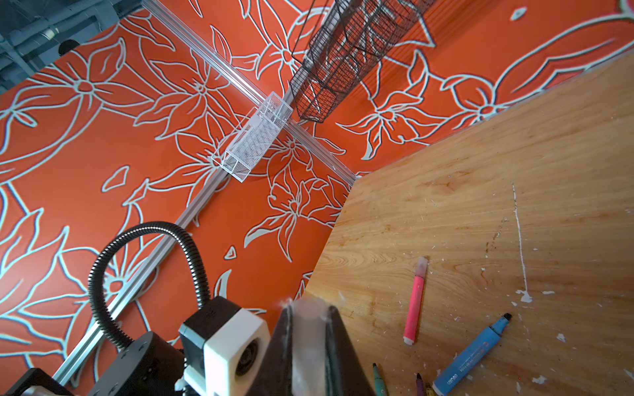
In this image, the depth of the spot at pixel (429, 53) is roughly 48.1 cm.
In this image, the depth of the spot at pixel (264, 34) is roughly 63.7 cm.
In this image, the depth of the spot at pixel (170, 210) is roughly 65.1 cm.
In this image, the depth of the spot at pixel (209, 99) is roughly 77.2 cm.
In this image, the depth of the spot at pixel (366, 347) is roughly 40.1 cm.
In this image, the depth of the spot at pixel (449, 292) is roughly 33.5 cm.
